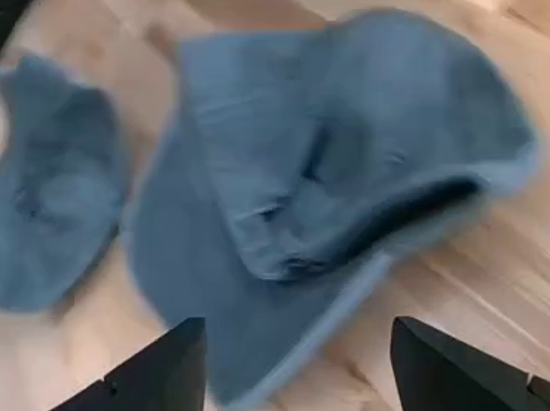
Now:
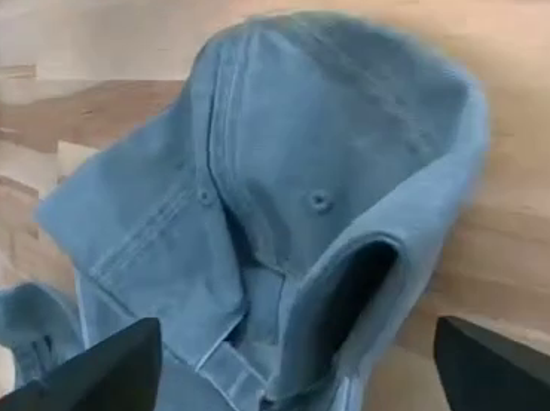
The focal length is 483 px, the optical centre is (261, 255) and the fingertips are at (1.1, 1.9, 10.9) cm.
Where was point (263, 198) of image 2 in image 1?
[356, 134]
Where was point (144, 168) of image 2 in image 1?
[269, 64]
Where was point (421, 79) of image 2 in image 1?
[508, 117]
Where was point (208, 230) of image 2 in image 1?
[297, 132]
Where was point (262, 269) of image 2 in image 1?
[315, 182]
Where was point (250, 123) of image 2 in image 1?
[383, 82]
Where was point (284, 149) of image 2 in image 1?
[396, 111]
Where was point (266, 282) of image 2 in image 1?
[313, 192]
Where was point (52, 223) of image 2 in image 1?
[190, 62]
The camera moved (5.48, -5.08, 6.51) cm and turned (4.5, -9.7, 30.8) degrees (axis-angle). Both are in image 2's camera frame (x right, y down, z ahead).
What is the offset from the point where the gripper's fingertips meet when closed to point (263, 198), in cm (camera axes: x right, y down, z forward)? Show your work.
Same point in image 1: (356, 134)
Lens distortion: small
Corrected for the turn = (356, 134) rotated by (-4.5, 9.7, -30.8) degrees = (369, 115)
Shift in x = 369 − 263 = 106 px
Pixels from centre = 369 − 261 = 108 px
Depth = (focal length × move right − pixels from centre × move ahead) / shift = (483 × 5.48 − 108 × 6.51) / 106 = (2646.84 − 703.08) / 106 = 1943.76 / 106 = 18.3 cm
Right of the camera = (x − centre x) × depth / focal length = (263 − 261) × 18.3 / 483 = 0.1 cm
Down from the camera = (y − centre y) × depth / focal length = (198 − 255) × 18.3 / 483 = -2.2 cm
Offset = (right, down, depth) − fingertips = (0.1, -2.2, 18.3) − (1.1, 1.9, 10.9) = (-1.0, -4.1, 7.4) cm
Between the fingers? no
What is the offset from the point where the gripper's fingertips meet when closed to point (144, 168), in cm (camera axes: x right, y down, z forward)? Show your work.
Same point in image 1: (269, 64)
Lens distortion: small
Corrected for the turn = (269, 64) rotated by (-4.5, 9.7, -30.8) degrees = (259, 106)
Shift in x = 259 − 144 = 115 px
Pixels from centre = 259 − 261 = -2 px
Depth = (focal length × move right − pixels from centre × move ahead) / shift = (483 × 5.48 − (-2) × 6.51) / 115 = (2646.84 − (-13.02)) / 115 = 2659.86 / 115 = 23.1 cm
Right of the camera = (x − centre x) × depth / focal length = (144 − 261) × 23.1 / 483 = -5.6 cm
Down from the camera = (y − centre y) × depth / focal length = (168 − 255) × 23.1 / 483 = -4.2 cm
Offset = (right, down, depth) − fingertips = (-5.6, -4.2, 23.1) − (1.1, 1.9, 10.9) = (-6.7, -6.1, 12.2) cm
Between the fingers? no
